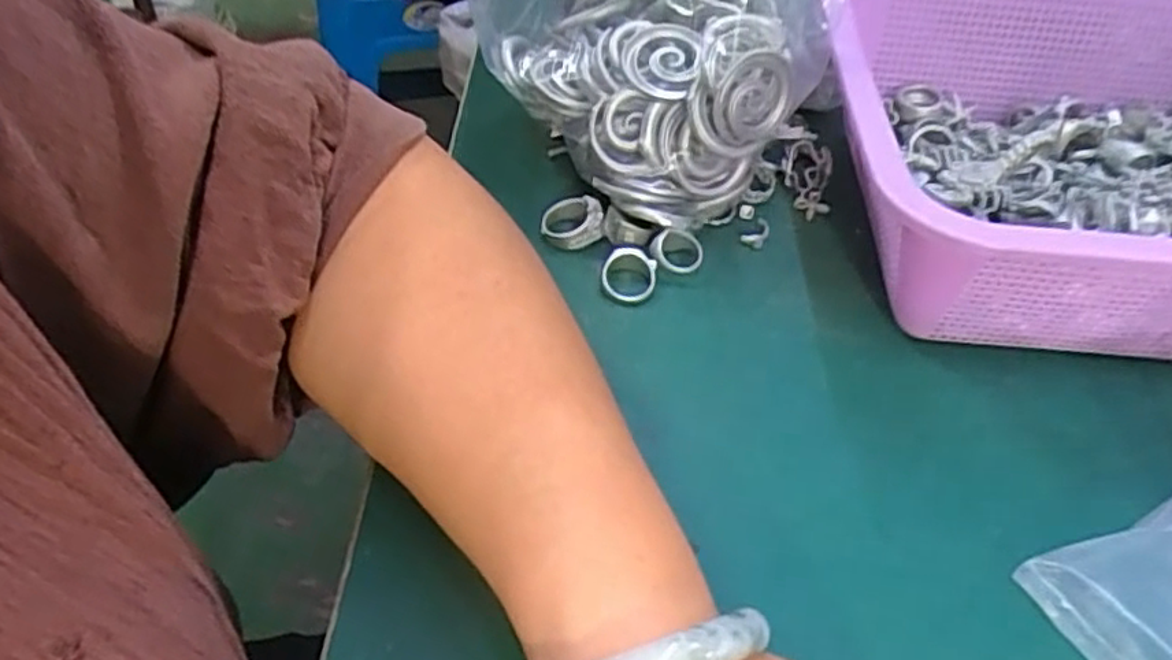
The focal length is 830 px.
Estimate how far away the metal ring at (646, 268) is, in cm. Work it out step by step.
Edge pixels: (629, 246), (629, 305)
True span ≈ 2.5 cm
Span in pixels = 305 - 246 = 59 px
Distance from the camera = focal length * true span / span in pixels = 830 * 2.5 / 59 = 35.2 cm
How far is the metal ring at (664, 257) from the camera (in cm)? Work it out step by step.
Edge pixels: (649, 251), (703, 251)
True span ≈ 2.4 cm
Span in pixels = 703 - 649 = 54 px
Distance from the camera = focal length * true span / span in pixels = 830 * 2.4 / 54 = 36.9 cm
